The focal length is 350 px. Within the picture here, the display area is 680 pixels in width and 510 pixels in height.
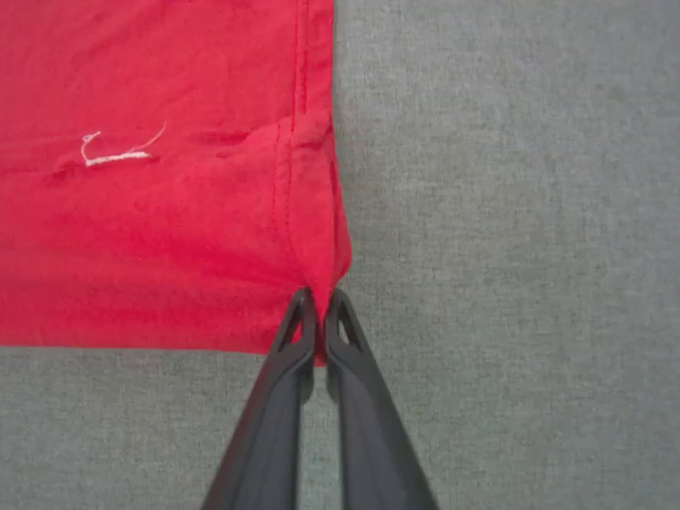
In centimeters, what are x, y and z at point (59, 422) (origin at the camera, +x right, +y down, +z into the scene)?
(-11.7, 7.0, 13.7)

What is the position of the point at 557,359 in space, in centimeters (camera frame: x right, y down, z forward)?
(9.1, 4.4, 15.0)

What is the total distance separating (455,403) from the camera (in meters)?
0.145

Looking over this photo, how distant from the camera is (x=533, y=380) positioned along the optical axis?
148 millimetres

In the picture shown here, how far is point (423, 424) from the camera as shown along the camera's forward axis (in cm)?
14.3

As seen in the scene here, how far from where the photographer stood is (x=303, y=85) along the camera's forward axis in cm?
15.6

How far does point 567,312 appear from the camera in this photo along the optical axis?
0.153 metres

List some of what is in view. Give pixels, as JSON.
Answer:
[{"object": "loose white thread", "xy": [113, 155]}, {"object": "stitched hem", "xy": [316, 305]}]

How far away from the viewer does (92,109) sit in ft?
0.494

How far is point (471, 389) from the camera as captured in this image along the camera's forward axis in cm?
14.6

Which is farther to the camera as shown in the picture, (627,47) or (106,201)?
(627,47)

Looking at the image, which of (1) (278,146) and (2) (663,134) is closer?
(1) (278,146)

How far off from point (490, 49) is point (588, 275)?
0.385ft

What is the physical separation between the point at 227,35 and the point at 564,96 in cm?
16.5

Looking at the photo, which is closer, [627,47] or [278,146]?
[278,146]

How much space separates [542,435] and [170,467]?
0.153 metres

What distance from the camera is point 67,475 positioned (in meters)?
0.135

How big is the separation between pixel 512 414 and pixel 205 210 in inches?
5.82
